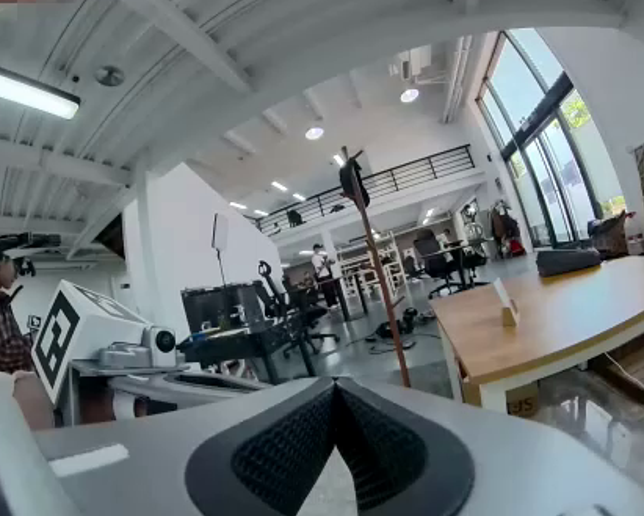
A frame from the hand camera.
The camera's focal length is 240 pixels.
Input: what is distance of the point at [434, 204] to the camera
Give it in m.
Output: 5.803 meters, roughly.
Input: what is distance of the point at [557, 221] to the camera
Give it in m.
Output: 3.428 meters, roughly.
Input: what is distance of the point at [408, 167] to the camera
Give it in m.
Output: 5.908 meters, roughly.
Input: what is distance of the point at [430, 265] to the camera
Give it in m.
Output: 3.316 meters, roughly.
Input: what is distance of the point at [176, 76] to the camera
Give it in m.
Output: 1.453 meters, roughly.
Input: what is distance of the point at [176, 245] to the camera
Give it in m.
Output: 2.571 meters, roughly.
